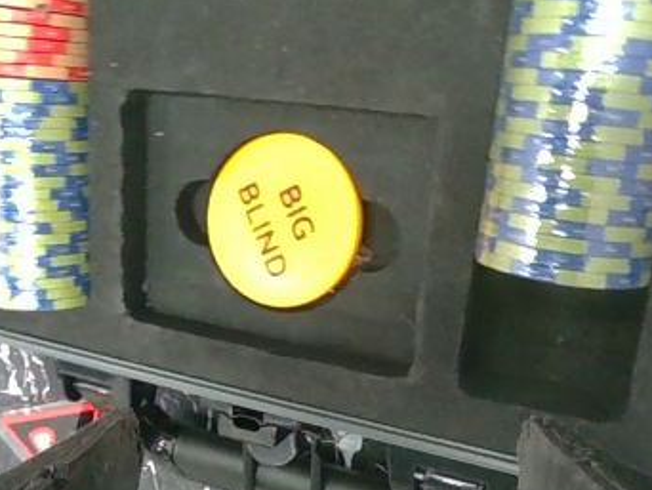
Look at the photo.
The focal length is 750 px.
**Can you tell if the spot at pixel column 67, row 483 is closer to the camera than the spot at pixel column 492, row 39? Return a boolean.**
true

